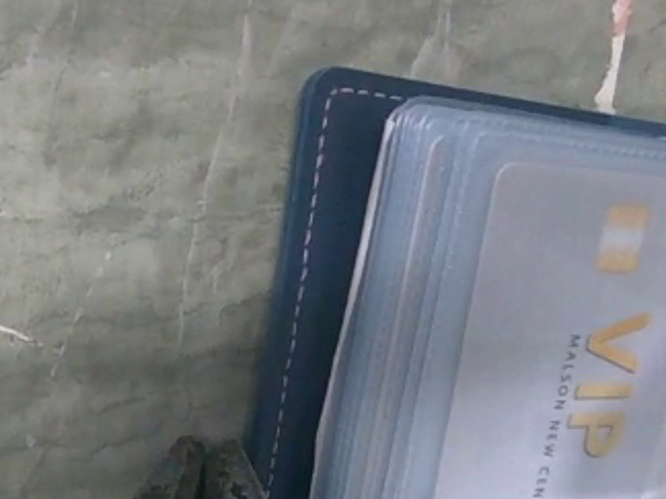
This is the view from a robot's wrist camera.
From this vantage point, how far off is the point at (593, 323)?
~15.1cm
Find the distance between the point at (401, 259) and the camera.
~13.7cm
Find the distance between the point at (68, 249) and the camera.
~13.3cm
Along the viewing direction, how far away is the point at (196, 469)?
~12.1cm
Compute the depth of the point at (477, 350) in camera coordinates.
~14.4cm
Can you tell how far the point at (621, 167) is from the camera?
~14.7cm
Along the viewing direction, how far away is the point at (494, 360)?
~14.6cm
